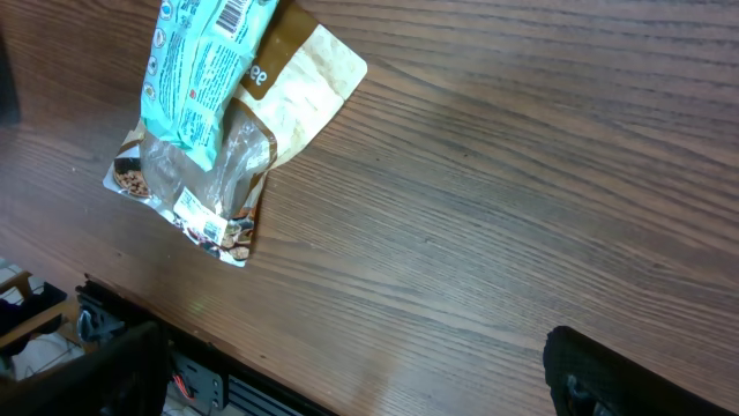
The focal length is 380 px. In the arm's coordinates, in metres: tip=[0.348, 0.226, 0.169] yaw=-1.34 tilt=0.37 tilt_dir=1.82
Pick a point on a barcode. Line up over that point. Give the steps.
Barcode: at (229, 17)
Going straight down, the gripper lands at: (465, 153)
Error right in the image ≈ -0.149 m
Error up in the image ≈ 0.080 m
Image right, in the arm's axes = (cos(yaw), sin(yaw)) = (cos(-1.34), sin(-1.34)) = (0.229, -0.973)
Image up, in the arm's axes = (-sin(yaw), cos(yaw)) = (0.973, 0.229)
Move = error right · image right + error up · image up = -0.149 · (0.229, -0.973) + 0.080 · (0.973, 0.229) = (0.044, 0.163) m
Goal = tip + move = (0.348, 0.226) + (0.044, 0.163) = (0.392, 0.389) m
Distance to move = √(0.044² + 0.163²) = 0.169 m
Already lined up (within 0.02 m)? 0.169 ≥ 0.02, so no
